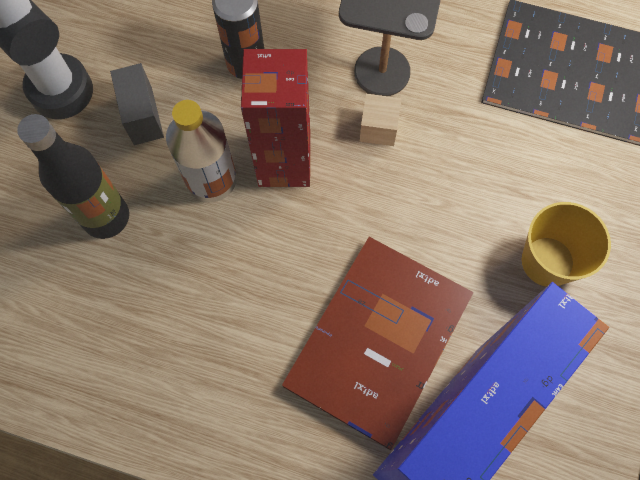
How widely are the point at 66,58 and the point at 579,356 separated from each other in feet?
2.37

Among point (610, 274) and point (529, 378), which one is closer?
point (529, 378)

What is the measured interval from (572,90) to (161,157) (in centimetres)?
53.7

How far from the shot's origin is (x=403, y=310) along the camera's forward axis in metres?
0.83

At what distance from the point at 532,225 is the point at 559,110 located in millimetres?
209

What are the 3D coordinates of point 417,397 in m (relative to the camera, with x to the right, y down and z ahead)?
(0.109, 0.176, 0.800)

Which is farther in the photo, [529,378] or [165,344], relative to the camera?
[165,344]

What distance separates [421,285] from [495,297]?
0.09m

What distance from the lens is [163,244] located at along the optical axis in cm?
87.8

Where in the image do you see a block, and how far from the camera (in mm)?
(380, 119), 881 mm

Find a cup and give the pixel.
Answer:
(565, 244)

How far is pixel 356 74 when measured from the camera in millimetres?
943

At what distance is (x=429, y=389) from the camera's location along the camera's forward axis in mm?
819

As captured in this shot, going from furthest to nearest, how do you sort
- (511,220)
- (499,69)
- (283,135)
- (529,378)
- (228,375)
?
1. (499,69)
2. (511,220)
3. (228,375)
4. (283,135)
5. (529,378)

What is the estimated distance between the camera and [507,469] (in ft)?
2.59

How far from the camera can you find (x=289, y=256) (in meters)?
0.87

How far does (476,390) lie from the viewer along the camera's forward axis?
531 millimetres

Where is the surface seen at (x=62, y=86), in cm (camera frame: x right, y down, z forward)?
(-32.3, -19.2, 89.9)

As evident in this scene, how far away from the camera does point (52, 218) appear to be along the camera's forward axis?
890 mm
